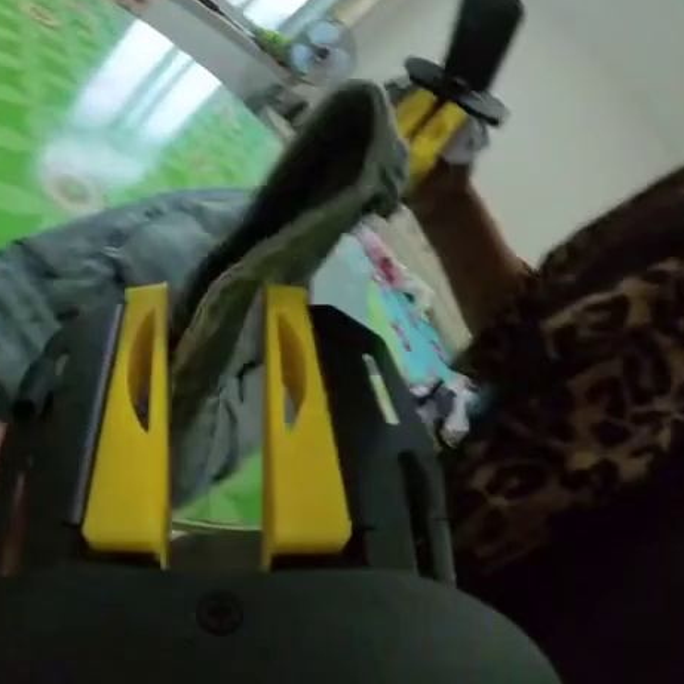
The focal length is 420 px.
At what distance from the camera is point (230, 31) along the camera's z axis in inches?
95.29

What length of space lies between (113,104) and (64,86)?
0.281 feet

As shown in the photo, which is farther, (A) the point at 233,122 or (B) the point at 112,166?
(A) the point at 233,122

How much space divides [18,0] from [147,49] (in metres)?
0.350

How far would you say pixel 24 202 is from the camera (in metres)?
0.242

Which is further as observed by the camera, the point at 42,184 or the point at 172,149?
the point at 172,149

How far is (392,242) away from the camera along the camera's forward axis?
3498 mm

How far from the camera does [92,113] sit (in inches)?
15.21

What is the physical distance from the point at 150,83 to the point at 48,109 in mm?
345

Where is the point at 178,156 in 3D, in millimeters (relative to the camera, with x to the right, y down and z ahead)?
(-222, -266, 524)

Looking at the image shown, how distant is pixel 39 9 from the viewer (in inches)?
15.66

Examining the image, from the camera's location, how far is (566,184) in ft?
10.275

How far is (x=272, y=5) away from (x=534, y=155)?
8.177 ft

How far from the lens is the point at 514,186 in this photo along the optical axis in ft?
10.831

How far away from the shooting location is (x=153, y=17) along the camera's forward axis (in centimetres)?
188.4

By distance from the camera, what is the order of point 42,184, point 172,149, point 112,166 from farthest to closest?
point 172,149 → point 112,166 → point 42,184

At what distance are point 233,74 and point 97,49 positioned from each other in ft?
9.507

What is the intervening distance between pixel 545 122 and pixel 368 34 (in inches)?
68.88

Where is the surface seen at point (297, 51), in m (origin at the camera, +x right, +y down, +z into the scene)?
(-0.195, -2.162, 2.678)

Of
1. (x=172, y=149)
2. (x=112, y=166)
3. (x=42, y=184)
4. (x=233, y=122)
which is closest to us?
(x=42, y=184)

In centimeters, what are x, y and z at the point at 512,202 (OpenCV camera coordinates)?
(147.6, -108.5, 333.0)

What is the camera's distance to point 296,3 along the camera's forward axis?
288.7 cm

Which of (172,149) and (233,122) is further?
(233,122)
